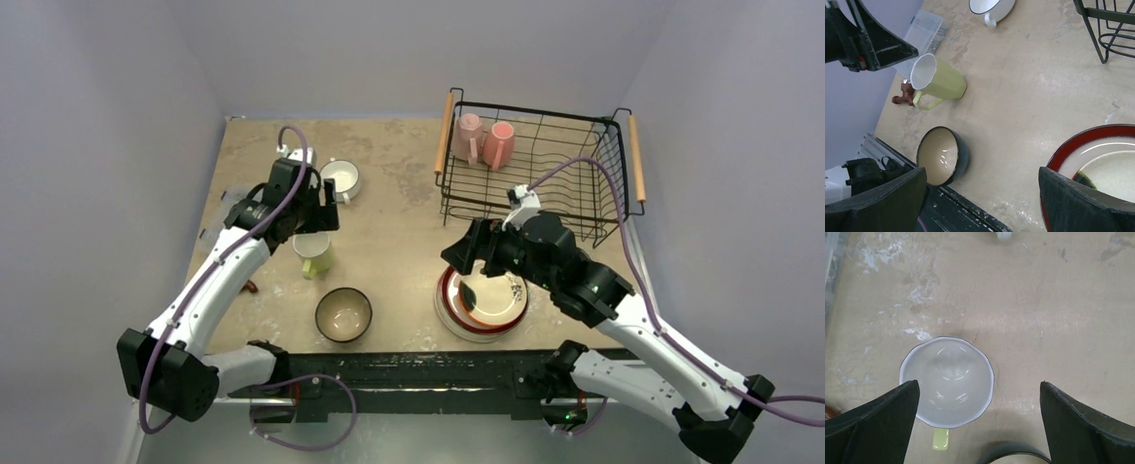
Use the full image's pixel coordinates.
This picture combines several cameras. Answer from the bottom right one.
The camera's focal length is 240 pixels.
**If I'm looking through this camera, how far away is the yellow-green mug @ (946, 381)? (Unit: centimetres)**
22.5

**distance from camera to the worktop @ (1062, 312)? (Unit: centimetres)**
32.2

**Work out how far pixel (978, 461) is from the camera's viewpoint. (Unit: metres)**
0.342

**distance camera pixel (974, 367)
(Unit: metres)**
0.216

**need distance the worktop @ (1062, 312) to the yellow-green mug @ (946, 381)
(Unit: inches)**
7.6

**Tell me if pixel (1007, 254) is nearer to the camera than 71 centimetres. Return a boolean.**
True

